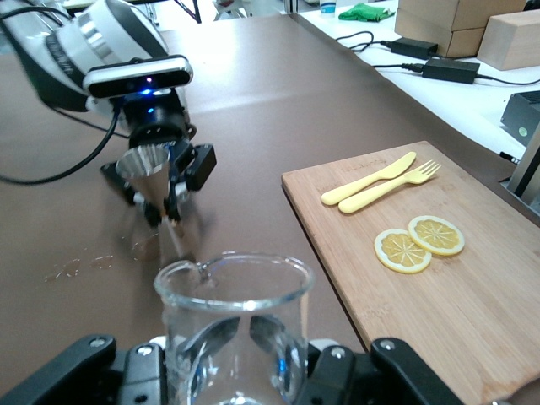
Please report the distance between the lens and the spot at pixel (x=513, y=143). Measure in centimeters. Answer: 52.2 centimeters
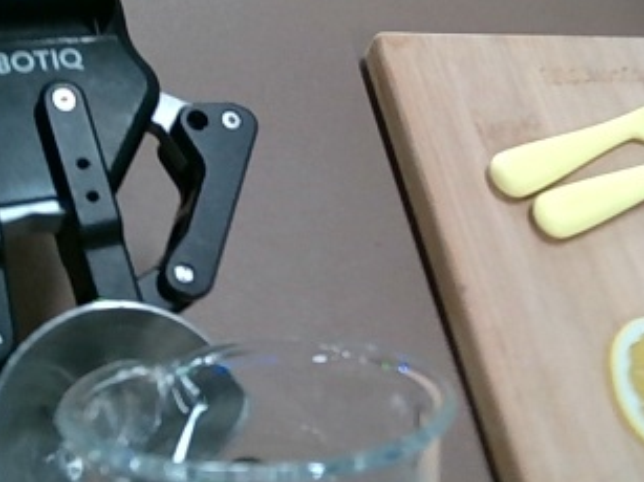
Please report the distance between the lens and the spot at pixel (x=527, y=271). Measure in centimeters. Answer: 33.7 centimeters
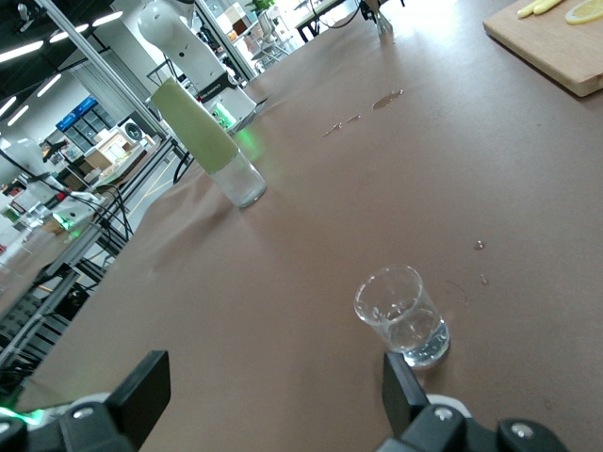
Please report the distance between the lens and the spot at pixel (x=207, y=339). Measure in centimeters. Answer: 42.5 centimeters
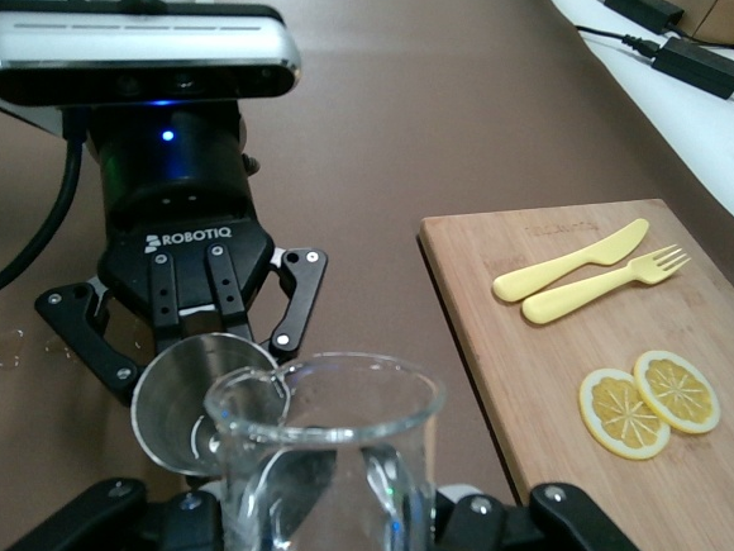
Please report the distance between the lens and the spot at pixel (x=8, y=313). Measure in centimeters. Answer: 32.0 centimeters
